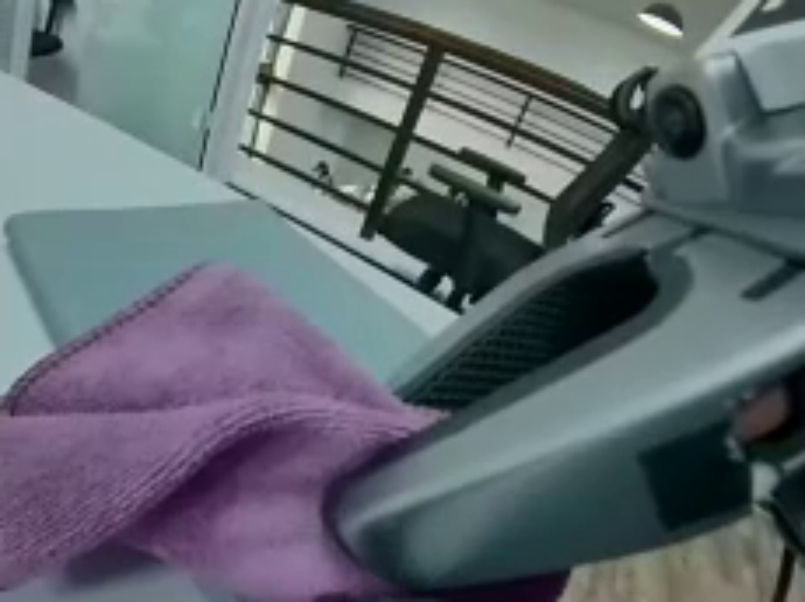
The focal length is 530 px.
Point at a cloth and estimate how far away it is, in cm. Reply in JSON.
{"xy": [187, 435], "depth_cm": 9.7}
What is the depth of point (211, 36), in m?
2.093
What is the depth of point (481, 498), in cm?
8.7
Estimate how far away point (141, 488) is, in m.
0.093
